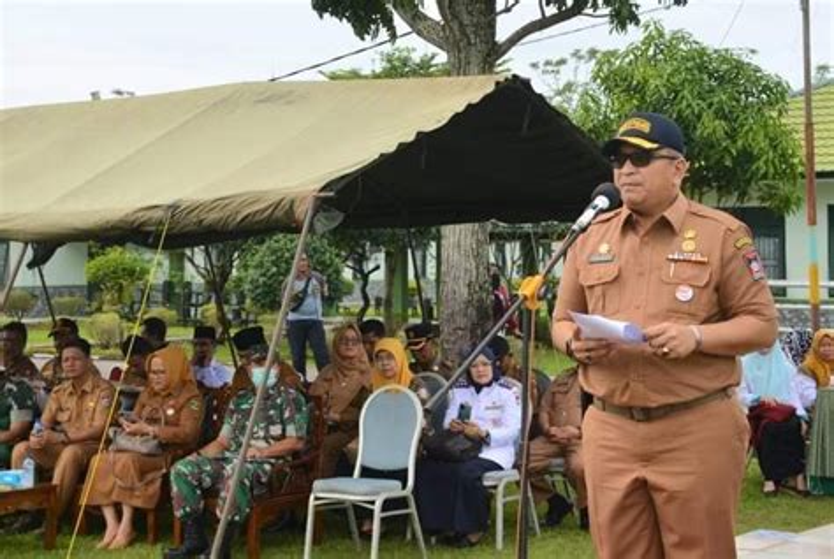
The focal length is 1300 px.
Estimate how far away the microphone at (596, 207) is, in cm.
414.3
